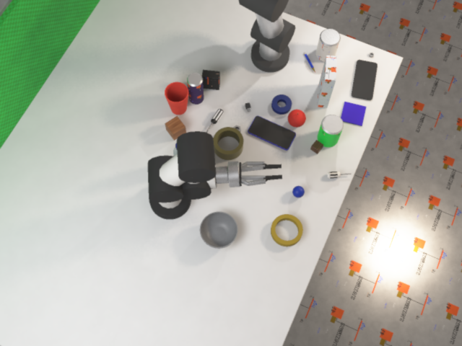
Question: Before I do anything, I need to know how wide the bowl is.
Answer: 0.4ft

Question: width check, the roll of tape at (289, 218) vs 0.78ft: is it wider
Write 1 for yes and 0 for no.
Answer: 0

Question: If I'm looking through this camera, how far away is the box at (327, 81)?
Answer: 6.6ft

